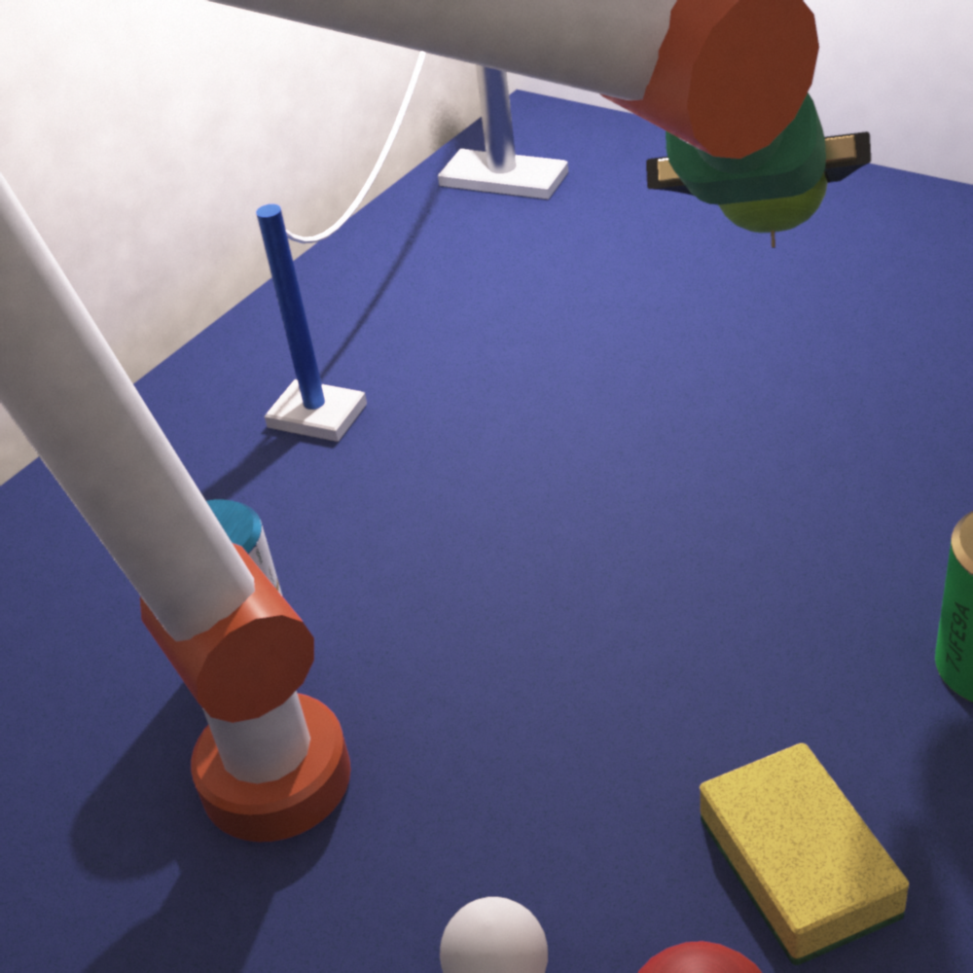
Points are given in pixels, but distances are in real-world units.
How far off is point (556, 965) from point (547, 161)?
86.2 centimetres

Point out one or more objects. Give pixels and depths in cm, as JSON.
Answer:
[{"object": "sponge", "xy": [802, 853], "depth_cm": 77.6}]

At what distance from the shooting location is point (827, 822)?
0.789 m

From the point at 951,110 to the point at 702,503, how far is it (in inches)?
19.87

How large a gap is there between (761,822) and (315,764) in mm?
262

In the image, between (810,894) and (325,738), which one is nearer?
(810,894)

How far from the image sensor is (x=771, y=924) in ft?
2.550

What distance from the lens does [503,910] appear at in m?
0.747

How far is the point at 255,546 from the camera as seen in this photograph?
885 mm

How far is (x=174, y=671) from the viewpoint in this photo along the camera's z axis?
0.974 metres

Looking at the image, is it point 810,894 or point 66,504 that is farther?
point 66,504

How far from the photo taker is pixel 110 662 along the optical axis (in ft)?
3.241

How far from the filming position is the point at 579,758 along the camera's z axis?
34.74 inches

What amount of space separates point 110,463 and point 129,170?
0.617 metres

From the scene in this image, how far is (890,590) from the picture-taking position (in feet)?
3.145

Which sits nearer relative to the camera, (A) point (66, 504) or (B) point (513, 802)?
(B) point (513, 802)

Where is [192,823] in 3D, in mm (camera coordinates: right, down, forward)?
(-179, 205, 877)

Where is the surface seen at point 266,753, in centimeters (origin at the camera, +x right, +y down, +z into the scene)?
(-12.8, 15.5, 83.5)
